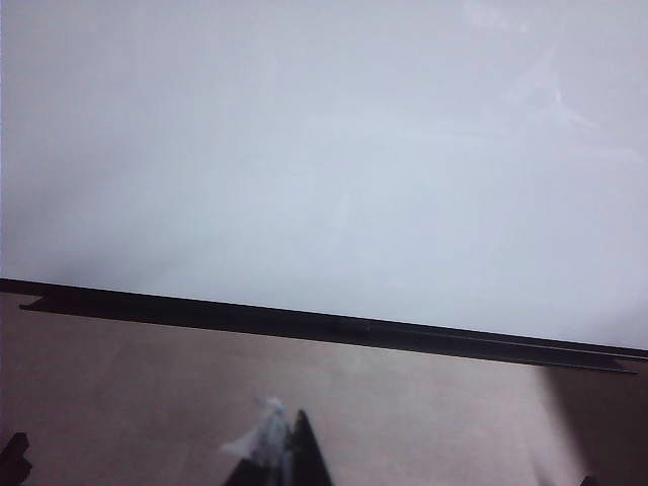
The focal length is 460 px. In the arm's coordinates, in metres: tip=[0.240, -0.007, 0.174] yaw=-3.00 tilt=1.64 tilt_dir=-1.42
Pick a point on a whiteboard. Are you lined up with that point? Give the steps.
Whiteboard: pixel (419, 162)
Spot straight below the gripper: below the picture
Offset right in the picture ≈ 0.084 m
Offset up in the picture ≈ 0.318 m
Picture right, in the arm's axes = (cos(yaw), sin(yaw)) = (cos(-3.00), sin(-3.00)) = (-0.990, -0.141)
Picture up, in the arm's axes = (-sin(yaw), cos(yaw)) = (0.141, -0.990)
Move = offset right × picture right + offset up × picture up = 0.084 × (-0.990, -0.141) + 0.318 × (0.141, -0.990) = (-0.038, -0.327) m
Goal = tip + move = (0.240, -0.007) + (-0.038, -0.327) = (0.202, -0.334) m
Distance to move = √((-0.038)² + (-0.327)²) = 0.329 m
Lined up (within 0.02 m)? 0.329 ≥ 0.02, so no
